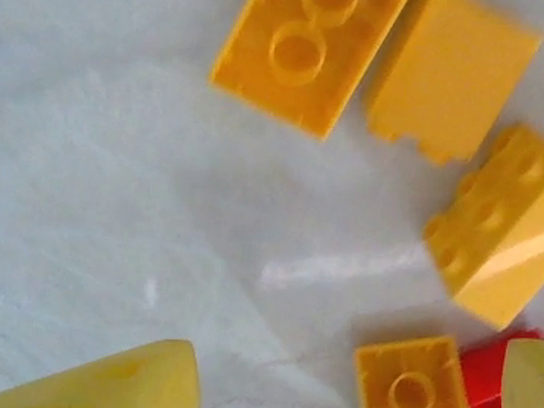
**Question:** Within the frame, could more equal-width items be lined up side by side to the right of the yellow brick at 457,58 than to its left?
**Answer:** no

**Question:** Which way should the yellow brick at 457,58 slide to get closer to the centre of the photo, left or right?
**Answer:** left

